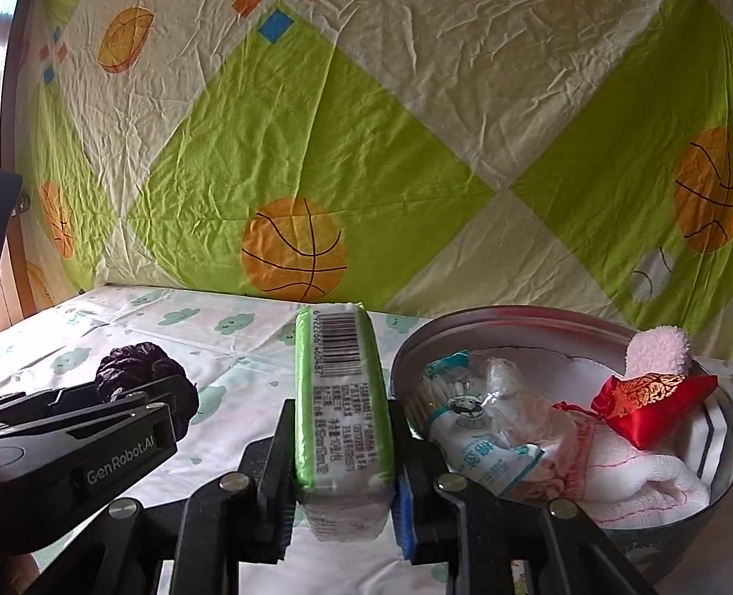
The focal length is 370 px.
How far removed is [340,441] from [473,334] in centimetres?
27.1

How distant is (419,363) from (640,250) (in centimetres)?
32.1

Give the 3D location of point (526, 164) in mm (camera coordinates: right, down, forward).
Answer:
(176, -145, 362)

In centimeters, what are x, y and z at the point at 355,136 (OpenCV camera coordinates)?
(-1.0, -18.0, 39.1)

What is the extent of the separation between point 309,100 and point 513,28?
250mm

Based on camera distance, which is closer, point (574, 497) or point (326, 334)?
point (326, 334)

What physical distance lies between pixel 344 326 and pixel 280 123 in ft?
1.219

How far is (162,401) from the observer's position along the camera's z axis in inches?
5.82

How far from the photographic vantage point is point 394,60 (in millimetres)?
350

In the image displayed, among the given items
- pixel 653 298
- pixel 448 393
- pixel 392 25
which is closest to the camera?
pixel 448 393

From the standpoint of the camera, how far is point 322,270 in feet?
1.557

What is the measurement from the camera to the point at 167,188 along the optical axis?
474mm

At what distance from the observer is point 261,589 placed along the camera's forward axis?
0.452 feet

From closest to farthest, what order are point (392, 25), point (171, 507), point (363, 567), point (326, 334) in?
point (171, 507), point (326, 334), point (363, 567), point (392, 25)

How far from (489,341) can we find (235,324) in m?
0.307

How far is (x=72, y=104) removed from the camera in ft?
1.532

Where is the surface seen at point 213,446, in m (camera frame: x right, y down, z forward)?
(-0.111, 0.109, 0.241)

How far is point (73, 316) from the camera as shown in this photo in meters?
0.462

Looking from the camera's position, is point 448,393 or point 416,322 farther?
point 416,322

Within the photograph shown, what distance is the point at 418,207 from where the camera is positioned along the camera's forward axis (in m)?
0.410

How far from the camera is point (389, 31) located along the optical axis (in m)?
0.339
